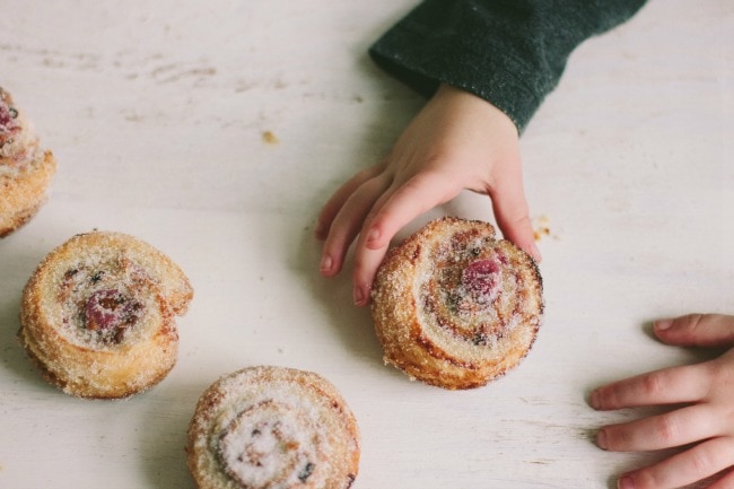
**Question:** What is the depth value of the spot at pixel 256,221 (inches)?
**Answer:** 21 inches.

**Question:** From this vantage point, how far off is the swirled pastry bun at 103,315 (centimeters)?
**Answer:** 47 centimeters.

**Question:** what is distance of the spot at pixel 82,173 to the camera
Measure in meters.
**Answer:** 0.53 meters.

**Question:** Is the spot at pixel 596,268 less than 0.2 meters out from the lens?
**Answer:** No.

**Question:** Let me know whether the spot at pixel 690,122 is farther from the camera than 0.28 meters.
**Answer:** Yes.

